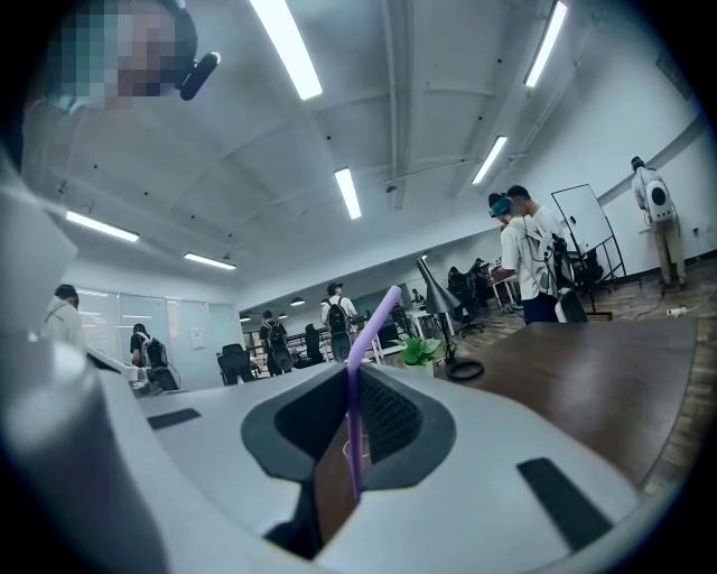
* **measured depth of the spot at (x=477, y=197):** 3.64 metres
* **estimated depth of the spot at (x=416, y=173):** 2.42 metres
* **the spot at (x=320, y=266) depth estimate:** 4.12 metres
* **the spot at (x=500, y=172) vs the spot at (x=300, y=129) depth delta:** 0.96 metres
